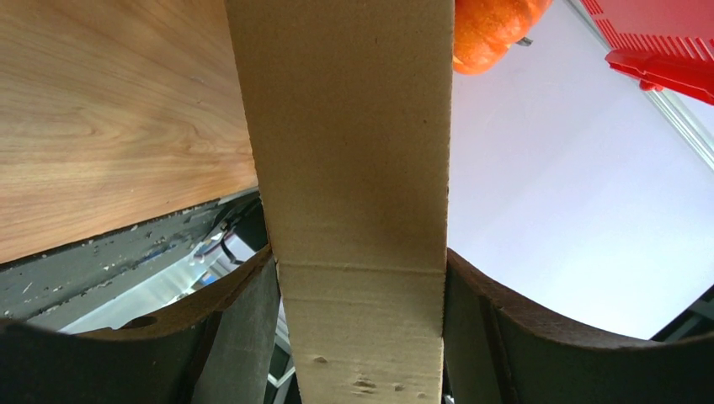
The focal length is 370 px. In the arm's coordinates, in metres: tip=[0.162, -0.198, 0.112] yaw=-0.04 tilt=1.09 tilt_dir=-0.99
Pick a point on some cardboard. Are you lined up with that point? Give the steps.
Cardboard: pixel (343, 61)
Spot straight below the gripper: (157, 64)
Gap right in the image ≈ 0.042 m
Gap up in the image ≈ 0.051 m
Image right, in the arm's axes = (cos(yaw), sin(yaw)) = (cos(-0.04), sin(-0.04)) = (0.999, -0.040)
Image up, in the arm's axes = (-sin(yaw), cos(yaw)) = (0.040, 0.999)
Move = gap right · image right + gap up · image up = 0.042 · (0.999, -0.040) + 0.051 · (0.040, 0.999) = (0.044, 0.049) m
Goal = tip + move = (0.162, -0.198) + (0.044, 0.049) = (0.206, -0.149) m
Length of the move = √(0.044² + 0.049²) = 0.066 m
Lined up (within 0.02 m)? 0.066 ≥ 0.02, so no
